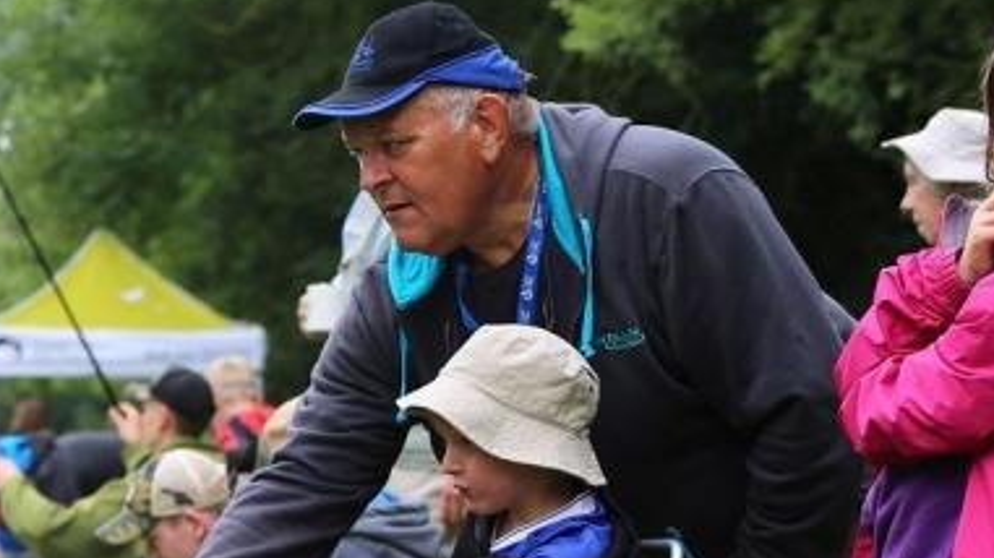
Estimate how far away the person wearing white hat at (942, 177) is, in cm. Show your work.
Endpoints: (943, 107), (943, 246)
Physical span ≈ 27.7 cm
Span in the image = 246 - 107 = 139 px
Focal length ≈ 2800 px
Depth = focal length * physical span / span in the image = 2800 * 27.7 / 139 = 558.0 cm
